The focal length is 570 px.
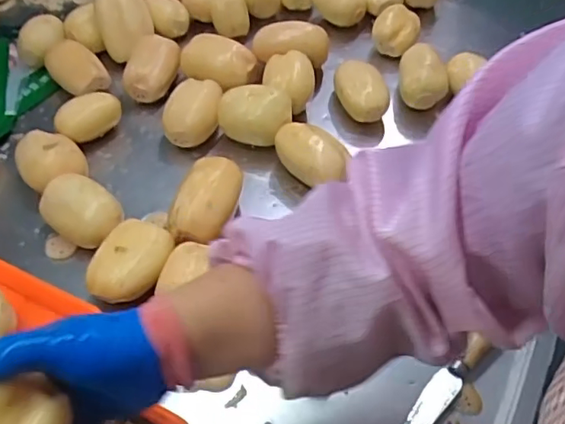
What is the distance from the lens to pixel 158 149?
0.781 metres

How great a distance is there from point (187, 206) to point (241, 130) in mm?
184

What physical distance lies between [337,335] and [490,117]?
161mm

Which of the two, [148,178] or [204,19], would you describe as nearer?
[148,178]

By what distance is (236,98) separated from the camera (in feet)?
2.462

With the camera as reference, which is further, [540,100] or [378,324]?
[378,324]

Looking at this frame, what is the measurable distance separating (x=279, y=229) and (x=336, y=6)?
0.653 metres

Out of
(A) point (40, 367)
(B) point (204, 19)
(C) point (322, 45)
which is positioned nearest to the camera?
(A) point (40, 367)

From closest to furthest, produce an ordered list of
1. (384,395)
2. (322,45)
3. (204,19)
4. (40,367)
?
(40,367), (384,395), (322,45), (204,19)

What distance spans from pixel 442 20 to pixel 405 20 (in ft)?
0.365

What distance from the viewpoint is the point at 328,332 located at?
0.356 m

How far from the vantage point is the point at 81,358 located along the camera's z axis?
0.341m

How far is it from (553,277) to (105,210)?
50.1cm

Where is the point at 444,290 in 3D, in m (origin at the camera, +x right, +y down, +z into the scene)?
(0.098, 0.048, 0.343)

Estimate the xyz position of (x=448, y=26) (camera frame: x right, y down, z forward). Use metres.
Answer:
(0.280, -0.312, 0.950)

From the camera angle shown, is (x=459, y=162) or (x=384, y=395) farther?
(x=384, y=395)

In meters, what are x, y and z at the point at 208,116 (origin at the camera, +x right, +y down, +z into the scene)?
(-0.099, -0.127, 0.751)

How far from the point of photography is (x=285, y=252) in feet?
1.141

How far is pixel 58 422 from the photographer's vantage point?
13.35 inches

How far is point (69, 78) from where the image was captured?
0.813m

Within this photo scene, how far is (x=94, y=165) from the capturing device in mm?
755

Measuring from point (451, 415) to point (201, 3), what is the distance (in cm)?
72.1

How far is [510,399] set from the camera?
546 mm
